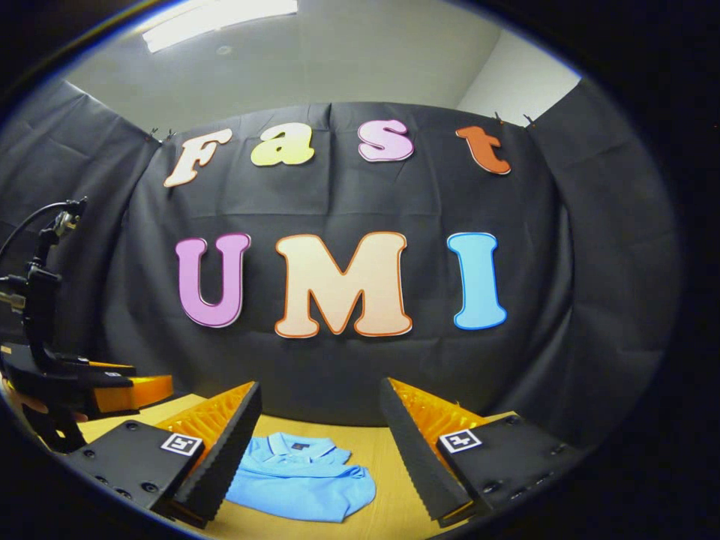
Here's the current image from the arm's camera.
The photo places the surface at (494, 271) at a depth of 24.6 inches.
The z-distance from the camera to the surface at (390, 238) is 25.7 inches.
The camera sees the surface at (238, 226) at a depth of 24.9 inches.
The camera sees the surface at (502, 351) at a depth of 22.3 inches.
